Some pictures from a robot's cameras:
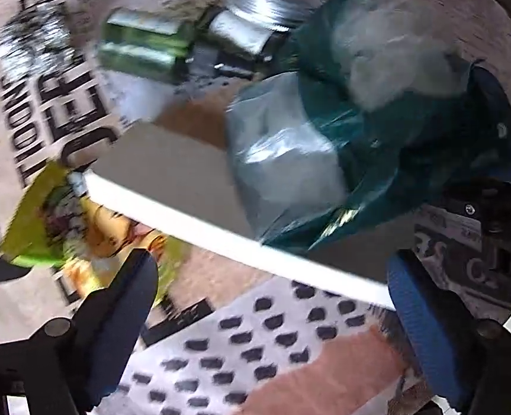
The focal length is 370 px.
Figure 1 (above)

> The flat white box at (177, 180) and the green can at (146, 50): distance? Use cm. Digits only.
7.7
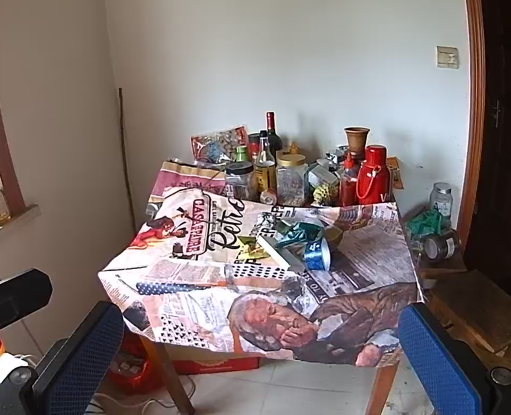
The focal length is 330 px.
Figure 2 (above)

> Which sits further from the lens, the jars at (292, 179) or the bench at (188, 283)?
jars
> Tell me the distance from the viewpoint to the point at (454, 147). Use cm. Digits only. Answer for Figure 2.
113.8
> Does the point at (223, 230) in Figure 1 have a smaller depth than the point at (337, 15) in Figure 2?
Yes.
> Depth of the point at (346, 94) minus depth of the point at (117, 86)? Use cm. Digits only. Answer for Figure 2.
-21.3
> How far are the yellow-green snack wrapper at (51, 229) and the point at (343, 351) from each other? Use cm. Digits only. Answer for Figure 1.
15.9
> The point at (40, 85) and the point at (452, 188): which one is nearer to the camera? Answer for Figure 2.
point at (40, 85)
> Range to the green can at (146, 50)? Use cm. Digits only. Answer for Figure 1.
17.9
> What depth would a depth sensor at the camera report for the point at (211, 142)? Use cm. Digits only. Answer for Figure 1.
20.1
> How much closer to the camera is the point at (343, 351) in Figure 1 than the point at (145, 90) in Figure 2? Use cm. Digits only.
119.7
